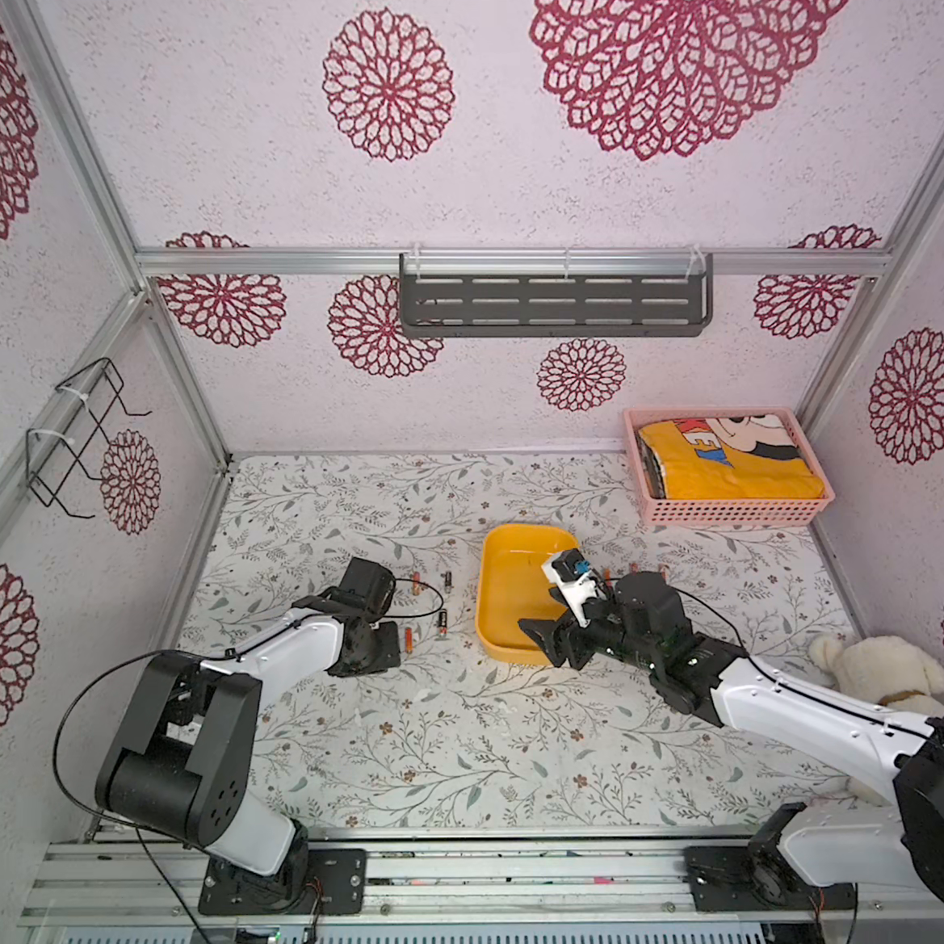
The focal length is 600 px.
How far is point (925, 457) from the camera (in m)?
0.924
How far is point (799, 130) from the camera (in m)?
0.835
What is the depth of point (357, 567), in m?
0.766
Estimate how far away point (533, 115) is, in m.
0.808
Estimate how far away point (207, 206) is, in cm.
89.9
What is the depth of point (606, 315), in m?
0.951
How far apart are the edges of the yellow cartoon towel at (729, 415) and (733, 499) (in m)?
0.207
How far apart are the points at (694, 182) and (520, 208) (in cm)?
25.6
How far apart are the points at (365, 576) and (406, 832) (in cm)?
35.5
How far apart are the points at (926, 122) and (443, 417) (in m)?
0.865
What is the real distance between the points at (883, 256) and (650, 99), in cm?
46.0
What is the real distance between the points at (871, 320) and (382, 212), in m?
0.826
